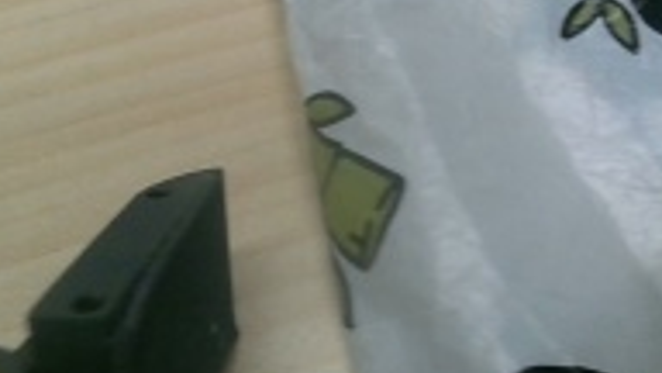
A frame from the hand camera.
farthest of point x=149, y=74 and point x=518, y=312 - point x=149, y=74
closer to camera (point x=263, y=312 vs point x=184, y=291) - point x=184, y=291
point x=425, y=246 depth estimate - 12 cm
